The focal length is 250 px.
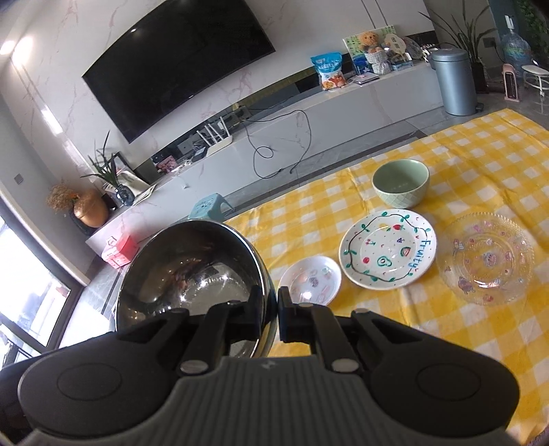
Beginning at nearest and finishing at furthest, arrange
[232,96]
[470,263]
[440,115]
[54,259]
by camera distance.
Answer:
[470,263] < [440,115] < [232,96] < [54,259]

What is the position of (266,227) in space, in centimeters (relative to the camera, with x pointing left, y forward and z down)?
(0.8, 52.5, -0.8)

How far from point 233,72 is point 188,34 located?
0.39 meters

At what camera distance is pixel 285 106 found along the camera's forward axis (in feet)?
4.87

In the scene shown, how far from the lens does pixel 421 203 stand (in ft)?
1.19

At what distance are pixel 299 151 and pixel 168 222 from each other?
1066mm

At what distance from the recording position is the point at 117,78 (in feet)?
4.13

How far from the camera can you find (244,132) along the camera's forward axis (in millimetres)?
1496

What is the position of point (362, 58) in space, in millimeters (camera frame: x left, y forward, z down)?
(-585, 1287, -1094)

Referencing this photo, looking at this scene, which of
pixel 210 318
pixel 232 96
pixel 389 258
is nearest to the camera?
pixel 210 318

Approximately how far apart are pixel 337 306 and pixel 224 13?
1.58 m

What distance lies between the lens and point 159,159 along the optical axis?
1807 mm

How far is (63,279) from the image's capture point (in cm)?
188.1

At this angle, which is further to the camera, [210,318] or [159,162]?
[159,162]

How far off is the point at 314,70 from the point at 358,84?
0.32 meters

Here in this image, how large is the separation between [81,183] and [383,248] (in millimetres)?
2427

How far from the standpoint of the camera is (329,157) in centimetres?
141.9

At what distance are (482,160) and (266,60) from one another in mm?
1431

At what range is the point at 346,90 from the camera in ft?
4.20

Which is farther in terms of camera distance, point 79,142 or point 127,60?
point 79,142

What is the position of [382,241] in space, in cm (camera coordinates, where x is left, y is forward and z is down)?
(-16.3, 35.2, 1.5)

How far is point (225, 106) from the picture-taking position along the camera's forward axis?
1548mm

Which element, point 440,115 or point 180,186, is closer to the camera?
point 440,115
